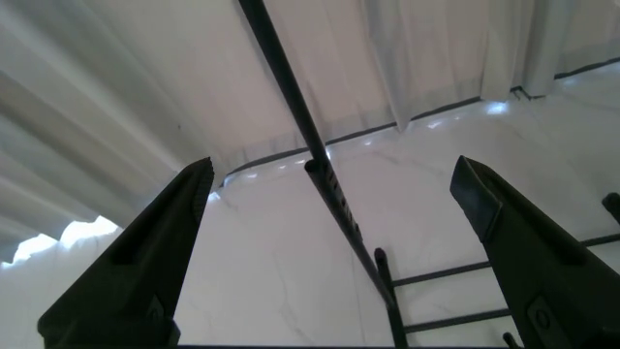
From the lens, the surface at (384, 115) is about 141.3 cm away.
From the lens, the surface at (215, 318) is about 118.7 cm away.
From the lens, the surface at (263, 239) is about 132.6 cm away.
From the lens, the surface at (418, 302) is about 99.5 cm away.
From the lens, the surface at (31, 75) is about 107.5 cm away.
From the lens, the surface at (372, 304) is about 103.5 cm away.
